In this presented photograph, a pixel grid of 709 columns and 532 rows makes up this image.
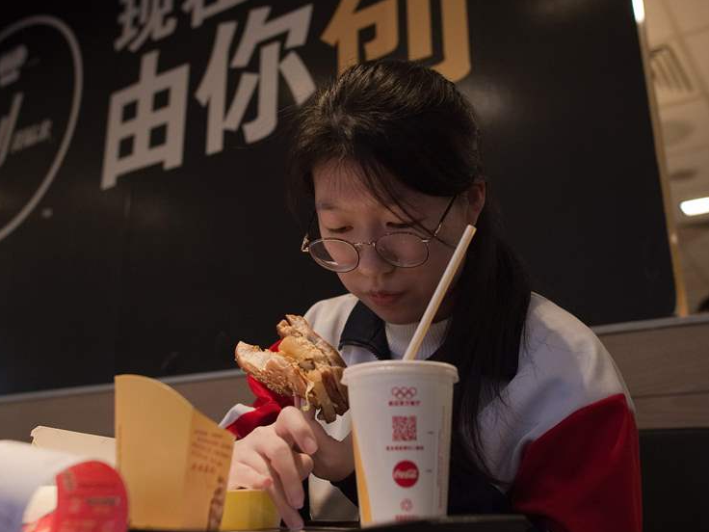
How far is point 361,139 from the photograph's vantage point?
0.92 metres

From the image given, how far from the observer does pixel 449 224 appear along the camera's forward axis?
948 mm

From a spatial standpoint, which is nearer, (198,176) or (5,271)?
(198,176)

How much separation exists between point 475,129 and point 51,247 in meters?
2.10

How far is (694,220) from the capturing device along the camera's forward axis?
17.4 ft

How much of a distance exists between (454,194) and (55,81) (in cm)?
248

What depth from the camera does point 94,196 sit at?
8.49 ft

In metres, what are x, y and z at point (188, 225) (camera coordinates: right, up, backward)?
(-0.52, 0.13, -2.28)

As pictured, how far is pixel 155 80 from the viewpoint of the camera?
2545 millimetres

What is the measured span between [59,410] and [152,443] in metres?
1.81

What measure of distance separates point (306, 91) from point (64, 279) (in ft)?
3.81

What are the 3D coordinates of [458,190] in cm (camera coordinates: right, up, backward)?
(13, 10, -95)

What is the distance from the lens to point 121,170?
8.30ft

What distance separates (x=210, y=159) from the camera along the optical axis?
2.28m

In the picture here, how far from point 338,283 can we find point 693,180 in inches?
143

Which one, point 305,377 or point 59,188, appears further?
point 59,188

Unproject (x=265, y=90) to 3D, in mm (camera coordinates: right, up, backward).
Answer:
(-268, 529, -2196)

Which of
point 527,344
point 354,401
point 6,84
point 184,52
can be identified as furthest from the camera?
point 6,84

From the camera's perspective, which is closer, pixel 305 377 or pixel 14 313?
pixel 305 377

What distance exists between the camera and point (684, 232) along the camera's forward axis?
5488 millimetres

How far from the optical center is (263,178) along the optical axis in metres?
2.12

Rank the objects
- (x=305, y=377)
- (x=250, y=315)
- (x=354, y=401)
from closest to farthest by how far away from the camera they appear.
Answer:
(x=354, y=401) < (x=305, y=377) < (x=250, y=315)

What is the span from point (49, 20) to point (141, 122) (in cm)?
93
